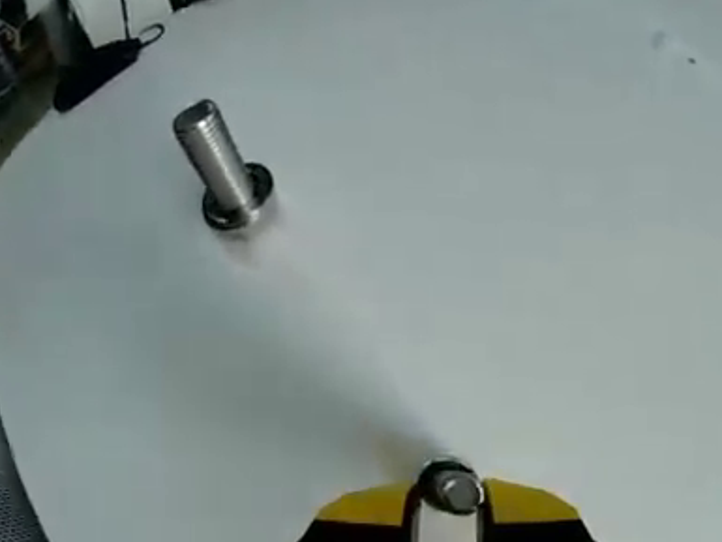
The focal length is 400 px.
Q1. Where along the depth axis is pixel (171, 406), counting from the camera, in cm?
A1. 15.0 cm.

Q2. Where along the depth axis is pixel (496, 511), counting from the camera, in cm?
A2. 7.8 cm.

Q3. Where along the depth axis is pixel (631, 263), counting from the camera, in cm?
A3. 15.3 cm.

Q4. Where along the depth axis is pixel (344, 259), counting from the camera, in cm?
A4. 17.1 cm.

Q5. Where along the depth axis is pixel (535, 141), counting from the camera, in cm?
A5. 19.3 cm.

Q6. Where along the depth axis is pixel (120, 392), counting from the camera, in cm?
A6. 15.6 cm.

